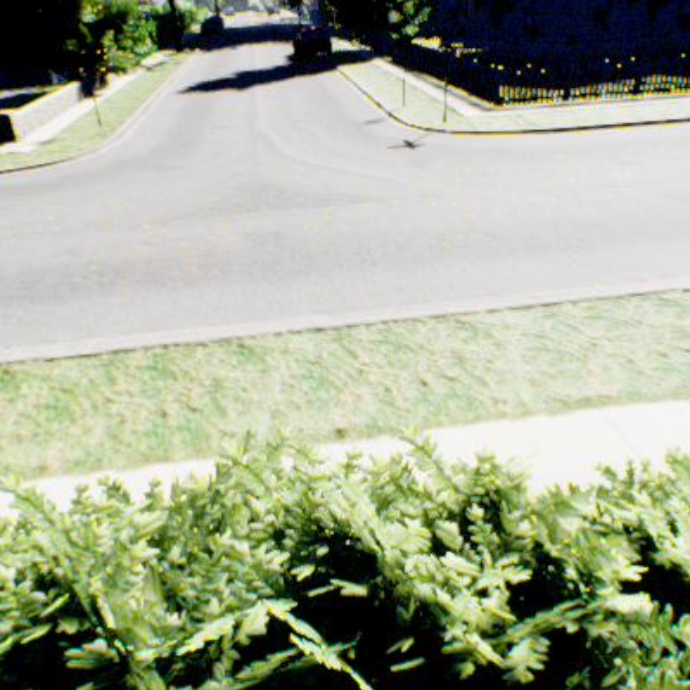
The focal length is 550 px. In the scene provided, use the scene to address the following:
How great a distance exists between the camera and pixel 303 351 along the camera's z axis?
646 centimetres

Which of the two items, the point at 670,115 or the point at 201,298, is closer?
the point at 201,298

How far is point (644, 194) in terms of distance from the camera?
1059 cm

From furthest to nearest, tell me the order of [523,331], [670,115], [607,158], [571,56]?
[571,56] → [670,115] → [607,158] → [523,331]

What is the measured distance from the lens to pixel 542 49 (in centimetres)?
2558

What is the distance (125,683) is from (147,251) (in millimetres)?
7632

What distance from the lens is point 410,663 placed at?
2.66m

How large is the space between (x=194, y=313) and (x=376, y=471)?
489 cm

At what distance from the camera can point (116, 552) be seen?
106 inches

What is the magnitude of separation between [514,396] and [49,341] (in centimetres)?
567

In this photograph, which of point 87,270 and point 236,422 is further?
point 87,270

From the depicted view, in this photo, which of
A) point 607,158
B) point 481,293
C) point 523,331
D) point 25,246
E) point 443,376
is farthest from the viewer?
point 607,158

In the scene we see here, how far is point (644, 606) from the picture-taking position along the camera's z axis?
3065mm

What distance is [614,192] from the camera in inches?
423

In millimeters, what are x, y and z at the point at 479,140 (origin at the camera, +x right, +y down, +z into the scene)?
(3632, -5538, 14414)

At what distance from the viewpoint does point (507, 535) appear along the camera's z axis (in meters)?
3.26

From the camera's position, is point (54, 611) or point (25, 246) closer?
point (54, 611)

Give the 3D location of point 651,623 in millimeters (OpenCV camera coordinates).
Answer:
(1417, 1267, 2795)

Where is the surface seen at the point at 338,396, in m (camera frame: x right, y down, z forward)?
(-0.08, 0.50, 5.78)

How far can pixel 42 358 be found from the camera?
257 inches

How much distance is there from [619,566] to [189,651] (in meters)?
2.09

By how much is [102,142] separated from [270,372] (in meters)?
13.1

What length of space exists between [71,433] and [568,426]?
4.73 meters
